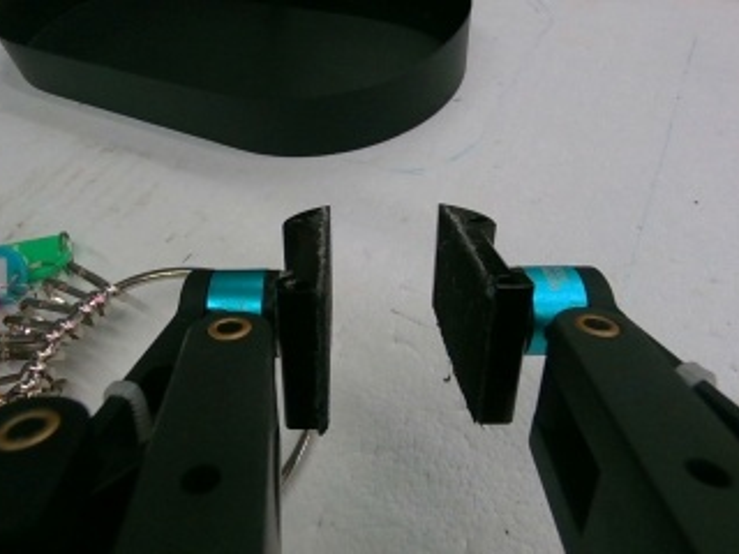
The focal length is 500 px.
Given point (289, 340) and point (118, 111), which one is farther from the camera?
point (118, 111)

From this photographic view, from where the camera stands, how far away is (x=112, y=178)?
0.740 ft

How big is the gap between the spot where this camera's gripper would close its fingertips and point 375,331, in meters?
0.053

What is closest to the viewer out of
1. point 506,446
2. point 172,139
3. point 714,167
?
point 506,446

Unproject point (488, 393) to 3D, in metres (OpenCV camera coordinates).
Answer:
(0.020, 0.020, 0.088)

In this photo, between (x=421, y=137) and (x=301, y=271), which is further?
(x=421, y=137)

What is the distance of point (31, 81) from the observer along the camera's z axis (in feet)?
0.921

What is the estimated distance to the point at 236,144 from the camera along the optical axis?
22.9 centimetres

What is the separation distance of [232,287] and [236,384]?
28 mm

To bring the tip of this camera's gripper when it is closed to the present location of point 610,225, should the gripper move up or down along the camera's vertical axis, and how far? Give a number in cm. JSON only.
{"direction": "up", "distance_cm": 2.5}

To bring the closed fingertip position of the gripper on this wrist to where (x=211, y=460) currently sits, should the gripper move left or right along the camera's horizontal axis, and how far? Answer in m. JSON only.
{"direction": "left", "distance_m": 0.020}

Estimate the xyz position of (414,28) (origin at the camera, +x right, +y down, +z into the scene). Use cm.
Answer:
(2.5, -14.2, 28.7)

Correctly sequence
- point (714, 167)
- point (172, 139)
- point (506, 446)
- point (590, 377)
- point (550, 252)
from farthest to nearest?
1. point (172, 139)
2. point (714, 167)
3. point (550, 252)
4. point (506, 446)
5. point (590, 377)

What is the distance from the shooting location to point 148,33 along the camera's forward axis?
1.035 feet

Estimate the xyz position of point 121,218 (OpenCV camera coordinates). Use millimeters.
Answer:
(-106, -25, 208)

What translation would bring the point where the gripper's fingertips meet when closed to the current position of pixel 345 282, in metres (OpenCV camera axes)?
(-0.012, -0.004, 0.066)

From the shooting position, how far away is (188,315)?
0.277 feet

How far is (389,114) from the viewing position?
0.710 ft

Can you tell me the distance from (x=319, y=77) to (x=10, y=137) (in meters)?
0.167

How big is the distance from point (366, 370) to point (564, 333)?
9.0 centimetres

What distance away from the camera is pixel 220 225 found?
0.201m

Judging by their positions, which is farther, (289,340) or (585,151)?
(585,151)

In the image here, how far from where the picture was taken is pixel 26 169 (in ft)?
0.774

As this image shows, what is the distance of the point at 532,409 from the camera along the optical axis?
14.4cm

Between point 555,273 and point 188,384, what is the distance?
2.46 inches

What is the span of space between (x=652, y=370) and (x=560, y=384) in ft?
0.040

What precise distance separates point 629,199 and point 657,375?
0.148 m
